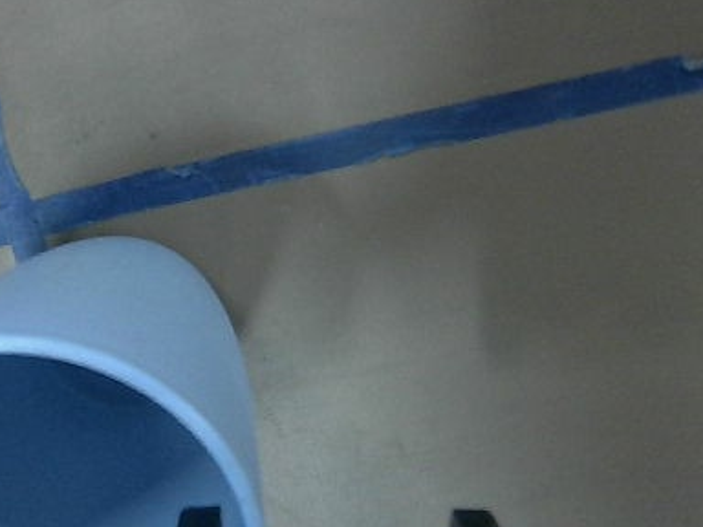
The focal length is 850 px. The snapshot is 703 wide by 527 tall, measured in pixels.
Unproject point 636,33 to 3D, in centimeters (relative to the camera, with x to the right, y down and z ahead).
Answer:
(7.0, -5.7, 21.7)

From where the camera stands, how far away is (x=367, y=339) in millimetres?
239

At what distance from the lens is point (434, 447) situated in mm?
248

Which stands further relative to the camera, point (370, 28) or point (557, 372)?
point (557, 372)

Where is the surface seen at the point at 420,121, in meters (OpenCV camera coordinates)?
(0.018, -0.037, 0.223)

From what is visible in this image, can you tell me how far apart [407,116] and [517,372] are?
78mm

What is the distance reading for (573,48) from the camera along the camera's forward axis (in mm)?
218

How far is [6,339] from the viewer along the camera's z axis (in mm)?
131

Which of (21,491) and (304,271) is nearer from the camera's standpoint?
(21,491)

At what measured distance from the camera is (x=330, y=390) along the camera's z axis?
0.244 metres

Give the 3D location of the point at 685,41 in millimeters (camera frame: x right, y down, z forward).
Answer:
(83, -55, 218)

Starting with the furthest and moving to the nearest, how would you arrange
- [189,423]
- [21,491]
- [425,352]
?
[425,352] → [21,491] → [189,423]

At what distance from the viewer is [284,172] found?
0.743 feet

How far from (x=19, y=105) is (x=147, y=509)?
11.2cm

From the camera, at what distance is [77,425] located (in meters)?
0.221

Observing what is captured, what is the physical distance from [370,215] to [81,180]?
8.0 cm

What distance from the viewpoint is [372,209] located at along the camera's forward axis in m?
0.229

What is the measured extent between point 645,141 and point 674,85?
1.5 cm

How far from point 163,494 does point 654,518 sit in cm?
14.2

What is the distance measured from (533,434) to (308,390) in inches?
2.55

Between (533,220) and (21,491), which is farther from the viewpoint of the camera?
(533,220)

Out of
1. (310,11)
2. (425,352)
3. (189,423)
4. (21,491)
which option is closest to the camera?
(189,423)

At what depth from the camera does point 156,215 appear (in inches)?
9.03
